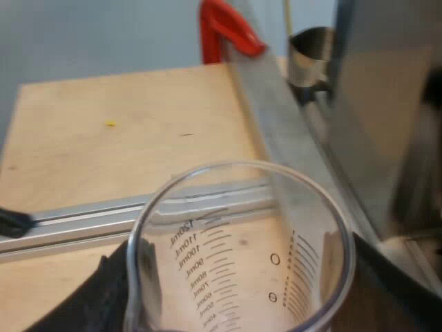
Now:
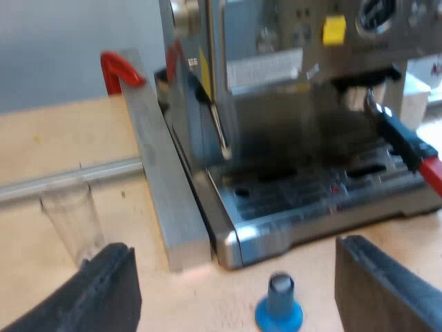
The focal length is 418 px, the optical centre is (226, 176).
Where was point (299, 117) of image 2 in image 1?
out of view
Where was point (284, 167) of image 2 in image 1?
out of view
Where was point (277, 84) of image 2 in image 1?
out of view
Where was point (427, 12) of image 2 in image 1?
out of view
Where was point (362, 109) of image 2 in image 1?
out of view
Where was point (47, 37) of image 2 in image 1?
out of view
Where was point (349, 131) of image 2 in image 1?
out of view
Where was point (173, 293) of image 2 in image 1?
out of view
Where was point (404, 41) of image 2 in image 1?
out of view
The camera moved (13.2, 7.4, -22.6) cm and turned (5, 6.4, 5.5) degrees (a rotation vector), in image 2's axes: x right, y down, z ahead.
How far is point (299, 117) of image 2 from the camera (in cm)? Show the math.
Match in image 1: out of view, so can't triangulate
Depth ≈ 55.0 cm
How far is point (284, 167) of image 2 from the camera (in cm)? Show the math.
Match in image 1: out of view, so can't triangulate
Depth ≈ 55.2 cm
